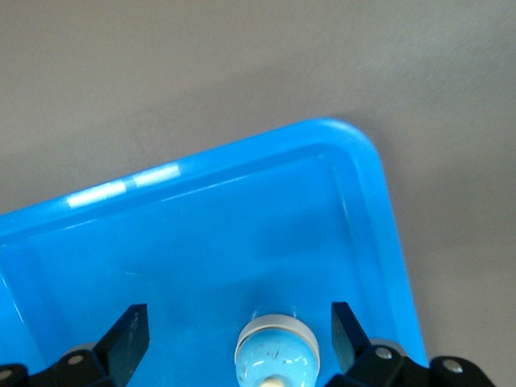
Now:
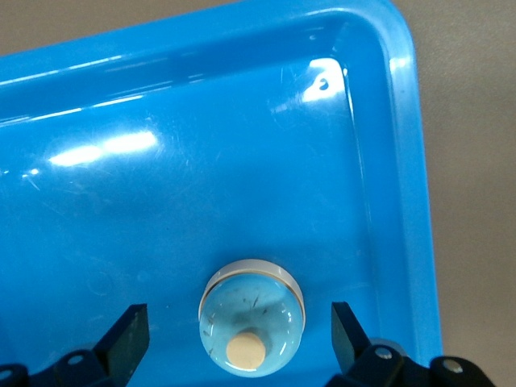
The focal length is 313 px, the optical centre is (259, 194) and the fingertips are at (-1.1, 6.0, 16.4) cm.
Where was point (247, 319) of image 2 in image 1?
[271, 368]
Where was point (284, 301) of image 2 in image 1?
[299, 351]
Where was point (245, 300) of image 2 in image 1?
[268, 353]
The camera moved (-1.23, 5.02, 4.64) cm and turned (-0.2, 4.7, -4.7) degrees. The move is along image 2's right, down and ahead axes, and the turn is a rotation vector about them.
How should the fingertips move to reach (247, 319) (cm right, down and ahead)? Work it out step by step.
In image 1: (271, 368)
Lens distortion: small
With the camera's turn undone = (271, 368) rotated by (0.2, -4.7, 4.7) degrees = (231, 366)
Disparity in y = 366 - 319 = 47 px
Pixels from centre = 366 - 194 = 172 px
Depth = (focal length · move down - pixels from centre · move ahead) / disparity = (313 · 5.02 - 172 · 4.64) / 47 = (1571.26 - 798.08) / 47 = 773.18 / 47 = 16.5 cm
Right of the camera = (x - centre x) · depth / focal length = (247 - 259) · 16.5 / 313 = -0.6 cm
Down from the camera = (y - centre y) · depth / focal length = (319 - 194) · 16.5 / 313 = 6.6 cm
Offset = (right, down, depth) - fingertips = (-0.6, 6.6, 16.5) - (-1.1, 6.0, 16.4) = (0.5, 0.6, 0.1) cm
Is that point where the fingertips would close? yes
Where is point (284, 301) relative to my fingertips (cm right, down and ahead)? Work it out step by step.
In image 1: (299, 351)
Lens distortion: small
With the camera's turn undone = (299, 351) rotated by (0.2, -4.7, 4.7) degrees = (260, 350)
Disparity in y = 350 - 301 = 49 px
Pixels from centre = 350 - 194 = 156 px
Depth = (focal length · move down - pixels from centre · move ahead) / disparity = (313 · 5.02 - 156 · 4.64) / 49 = (1571.26 - 723.84) / 49 = 847.42 / 49 = 17.3 cm
Right of the camera = (x - centre x) · depth / focal length = (284 - 259) · 17.3 / 313 = 1.4 cm
Down from the camera = (y - centre y) · depth / focal length = (301 - 194) · 17.3 / 313 = 5.9 cm
Offset = (right, down, depth) - fingertips = (1.4, 5.9, 17.3) - (-1.1, 6.0, 16.4) = (2.5, -0.1, 0.9) cm
Is that point where the fingertips would close? maybe
